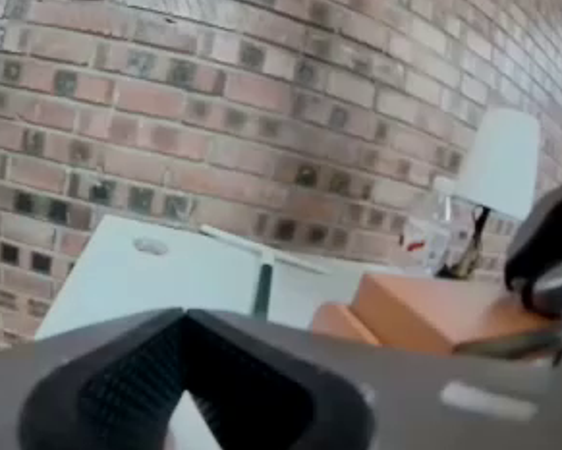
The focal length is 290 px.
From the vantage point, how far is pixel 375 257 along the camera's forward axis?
683 mm

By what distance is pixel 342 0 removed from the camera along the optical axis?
0.456 metres

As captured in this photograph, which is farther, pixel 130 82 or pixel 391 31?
pixel 391 31

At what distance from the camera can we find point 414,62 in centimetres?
55.5

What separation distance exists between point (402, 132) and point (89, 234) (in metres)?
0.629

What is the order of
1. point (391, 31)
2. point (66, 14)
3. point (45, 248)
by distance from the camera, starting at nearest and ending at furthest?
1. point (66, 14)
2. point (45, 248)
3. point (391, 31)

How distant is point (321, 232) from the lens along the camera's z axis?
60.2 cm

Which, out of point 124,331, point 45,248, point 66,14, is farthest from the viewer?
point 45,248

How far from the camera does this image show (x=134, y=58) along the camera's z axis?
358 millimetres

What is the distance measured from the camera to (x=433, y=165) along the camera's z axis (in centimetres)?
66.1

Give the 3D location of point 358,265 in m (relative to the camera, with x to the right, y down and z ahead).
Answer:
(0.157, 0.082, 0.632)

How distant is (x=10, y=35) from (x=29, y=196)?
28.0cm

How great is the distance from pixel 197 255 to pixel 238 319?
342mm

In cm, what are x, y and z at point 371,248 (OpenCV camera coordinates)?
(19.5, 5.1, 66.8)

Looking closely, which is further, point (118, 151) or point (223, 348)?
point (118, 151)

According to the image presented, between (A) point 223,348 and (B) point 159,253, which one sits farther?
(B) point 159,253

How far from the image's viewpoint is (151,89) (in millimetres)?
387

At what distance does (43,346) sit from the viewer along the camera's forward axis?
0.201ft

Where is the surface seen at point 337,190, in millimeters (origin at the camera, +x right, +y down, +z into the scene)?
(107, -64, 582)

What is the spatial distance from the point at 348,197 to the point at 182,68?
1.282 feet

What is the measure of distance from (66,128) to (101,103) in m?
0.072

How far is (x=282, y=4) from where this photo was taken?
41.9 cm

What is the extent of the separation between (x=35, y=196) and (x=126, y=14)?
13.54 inches
